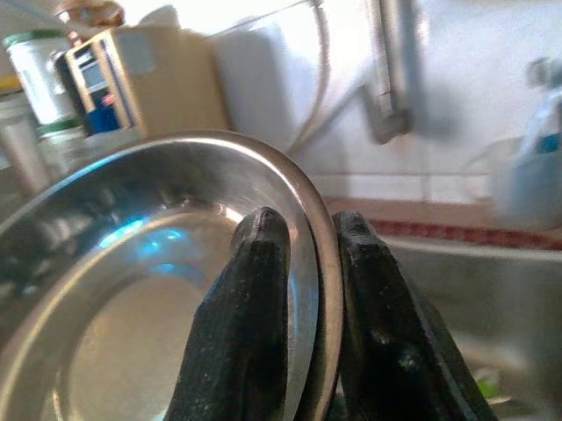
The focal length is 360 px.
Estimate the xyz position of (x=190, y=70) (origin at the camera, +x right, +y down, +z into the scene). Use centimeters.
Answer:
(-13.0, -19.8, 51.4)

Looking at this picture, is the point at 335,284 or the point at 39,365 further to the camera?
the point at 39,365

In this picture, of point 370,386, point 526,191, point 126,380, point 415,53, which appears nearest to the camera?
point 370,386

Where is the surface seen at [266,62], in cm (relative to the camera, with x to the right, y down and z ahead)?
(-2.0, -21.1, 52.0)

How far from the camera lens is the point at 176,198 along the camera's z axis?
0.17 meters

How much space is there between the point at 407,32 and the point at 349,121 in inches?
4.89

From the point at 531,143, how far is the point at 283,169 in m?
0.30

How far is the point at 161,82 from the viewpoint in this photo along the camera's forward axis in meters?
0.47

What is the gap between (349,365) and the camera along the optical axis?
0.223ft

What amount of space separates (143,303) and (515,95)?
1.290 feet

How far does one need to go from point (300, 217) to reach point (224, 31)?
1.732 feet

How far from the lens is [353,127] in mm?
476

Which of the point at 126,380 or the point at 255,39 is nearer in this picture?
the point at 126,380

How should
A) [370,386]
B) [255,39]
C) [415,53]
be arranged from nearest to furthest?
[370,386]
[415,53]
[255,39]

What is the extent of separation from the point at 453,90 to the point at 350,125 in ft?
0.43

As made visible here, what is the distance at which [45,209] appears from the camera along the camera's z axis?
0.535ft

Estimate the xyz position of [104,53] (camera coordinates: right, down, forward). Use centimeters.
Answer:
(-21.5, -18.8, 43.3)

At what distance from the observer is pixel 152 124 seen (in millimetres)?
465

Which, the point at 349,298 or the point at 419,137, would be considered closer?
the point at 349,298

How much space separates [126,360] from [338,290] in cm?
11.0

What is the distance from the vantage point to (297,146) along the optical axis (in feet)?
1.76

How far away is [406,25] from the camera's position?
0.39 metres

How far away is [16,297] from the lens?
16.0 centimetres
